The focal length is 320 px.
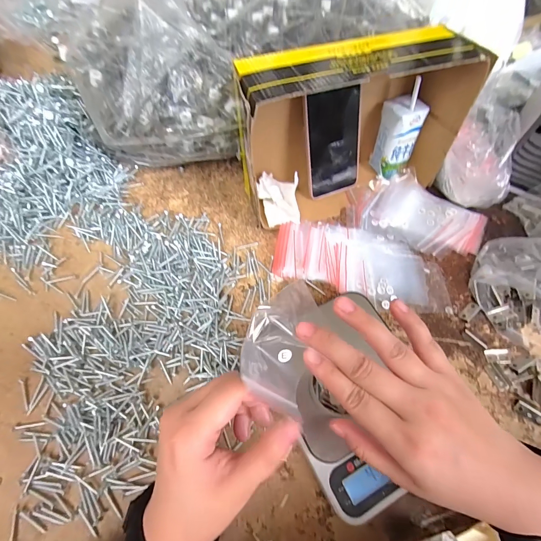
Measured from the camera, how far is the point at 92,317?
1.271ft

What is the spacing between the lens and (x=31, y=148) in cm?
44.8

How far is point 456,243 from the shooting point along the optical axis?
1.449ft

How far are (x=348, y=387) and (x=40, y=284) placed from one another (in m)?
0.402

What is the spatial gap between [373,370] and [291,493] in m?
0.195

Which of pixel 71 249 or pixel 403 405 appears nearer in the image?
pixel 403 405

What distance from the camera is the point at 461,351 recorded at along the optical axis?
1.252 ft

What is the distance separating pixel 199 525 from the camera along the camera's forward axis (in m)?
0.195

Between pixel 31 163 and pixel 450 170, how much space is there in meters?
0.588

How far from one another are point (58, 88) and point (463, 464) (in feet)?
2.240

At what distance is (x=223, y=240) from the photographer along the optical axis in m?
0.448

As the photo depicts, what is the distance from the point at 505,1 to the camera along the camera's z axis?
58.4 centimetres

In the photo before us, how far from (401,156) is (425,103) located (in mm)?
73

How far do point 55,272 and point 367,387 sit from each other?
41.0 centimetres

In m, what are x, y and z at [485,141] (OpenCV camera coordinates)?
(0.284, -0.171, 0.422)

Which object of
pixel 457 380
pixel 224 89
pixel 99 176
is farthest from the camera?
pixel 99 176

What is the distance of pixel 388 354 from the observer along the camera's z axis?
19.8cm

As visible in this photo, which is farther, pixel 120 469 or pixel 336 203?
pixel 336 203

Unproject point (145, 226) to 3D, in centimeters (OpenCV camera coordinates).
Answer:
(-17.3, -6.1, 44.2)

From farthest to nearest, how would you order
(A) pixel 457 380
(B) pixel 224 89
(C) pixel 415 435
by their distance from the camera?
(B) pixel 224 89, (A) pixel 457 380, (C) pixel 415 435

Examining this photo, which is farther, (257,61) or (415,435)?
(257,61)

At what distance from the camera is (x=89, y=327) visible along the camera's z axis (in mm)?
372

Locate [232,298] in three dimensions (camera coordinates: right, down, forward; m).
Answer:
(-0.048, 0.036, 0.403)
